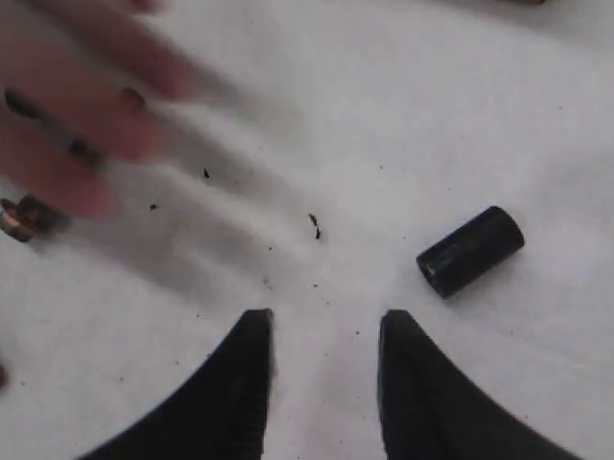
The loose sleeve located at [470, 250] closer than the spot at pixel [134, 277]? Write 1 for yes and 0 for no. 1
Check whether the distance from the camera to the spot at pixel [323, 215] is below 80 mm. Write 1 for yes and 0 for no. 0
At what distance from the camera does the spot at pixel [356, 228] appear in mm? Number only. 190
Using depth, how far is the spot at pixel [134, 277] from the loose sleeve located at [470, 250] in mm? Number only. 123
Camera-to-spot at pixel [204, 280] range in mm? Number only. 196
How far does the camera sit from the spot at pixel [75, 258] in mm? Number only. 205
